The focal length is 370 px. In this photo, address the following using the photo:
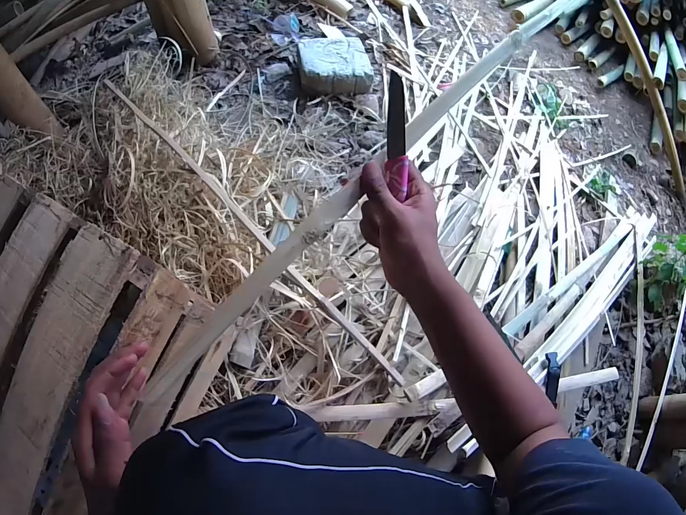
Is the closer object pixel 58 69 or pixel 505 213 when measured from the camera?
pixel 505 213

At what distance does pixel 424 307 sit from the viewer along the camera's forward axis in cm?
36.1

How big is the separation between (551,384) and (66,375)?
30.35 inches

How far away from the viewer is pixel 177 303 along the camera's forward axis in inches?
15.27

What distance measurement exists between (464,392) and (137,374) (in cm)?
32.9

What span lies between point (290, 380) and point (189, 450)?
49.8 cm

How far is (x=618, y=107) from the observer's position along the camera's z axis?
1.218 metres

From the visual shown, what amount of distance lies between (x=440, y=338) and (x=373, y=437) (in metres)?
0.353

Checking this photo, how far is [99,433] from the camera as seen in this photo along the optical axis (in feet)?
0.683

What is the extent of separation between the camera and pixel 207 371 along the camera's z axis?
1.868 ft

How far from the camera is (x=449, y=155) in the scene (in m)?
0.880

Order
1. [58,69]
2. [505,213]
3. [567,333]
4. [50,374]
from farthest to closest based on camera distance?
1. [58,69]
2. [505,213]
3. [567,333]
4. [50,374]

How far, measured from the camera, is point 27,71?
0.903 meters

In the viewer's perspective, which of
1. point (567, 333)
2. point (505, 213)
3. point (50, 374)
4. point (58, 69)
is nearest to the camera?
point (50, 374)

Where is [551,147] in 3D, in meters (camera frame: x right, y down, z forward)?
(0.649, -0.332, 0.971)

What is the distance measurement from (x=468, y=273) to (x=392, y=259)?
443 mm

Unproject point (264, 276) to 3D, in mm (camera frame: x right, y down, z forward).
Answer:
(-76, 19, 351)

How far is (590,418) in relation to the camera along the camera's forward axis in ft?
2.277

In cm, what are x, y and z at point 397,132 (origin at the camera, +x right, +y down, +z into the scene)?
(5.6, -12.5, 35.5)

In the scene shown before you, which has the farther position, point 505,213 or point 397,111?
point 505,213

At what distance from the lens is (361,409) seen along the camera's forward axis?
1.986 feet

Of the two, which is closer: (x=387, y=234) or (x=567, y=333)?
(x=387, y=234)

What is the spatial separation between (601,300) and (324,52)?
982 mm
